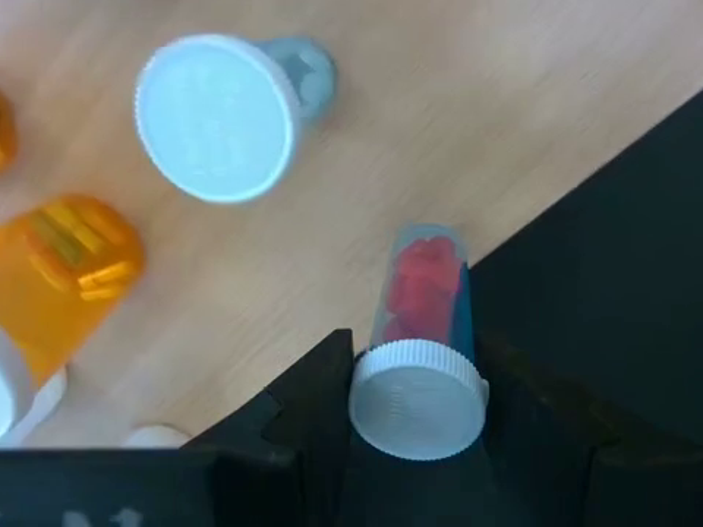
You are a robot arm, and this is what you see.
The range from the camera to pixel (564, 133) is 12.9 cm.
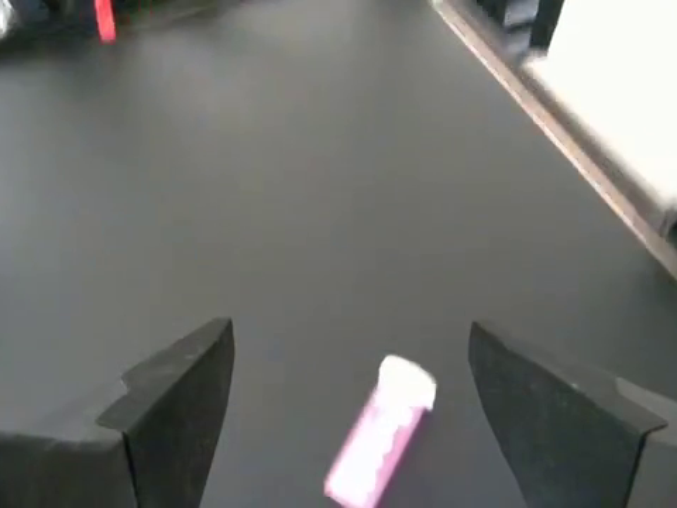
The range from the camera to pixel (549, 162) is 30.3 cm.
